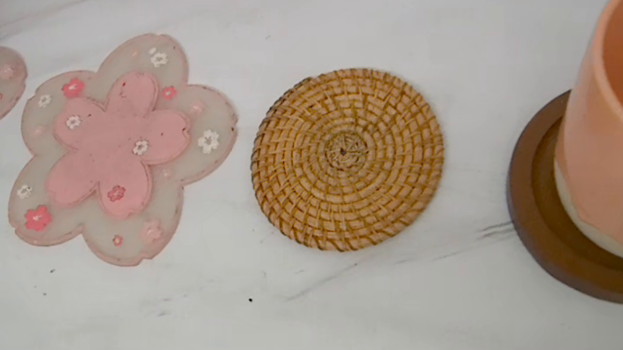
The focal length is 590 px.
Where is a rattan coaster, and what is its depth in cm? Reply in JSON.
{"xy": [350, 134], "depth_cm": 33.6}
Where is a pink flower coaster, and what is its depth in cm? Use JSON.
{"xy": [126, 131], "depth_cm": 37.9}
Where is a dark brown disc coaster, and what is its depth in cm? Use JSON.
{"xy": [592, 270], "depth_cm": 27.5}
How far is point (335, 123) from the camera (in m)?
0.34
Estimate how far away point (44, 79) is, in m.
0.41
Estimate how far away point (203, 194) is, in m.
0.35
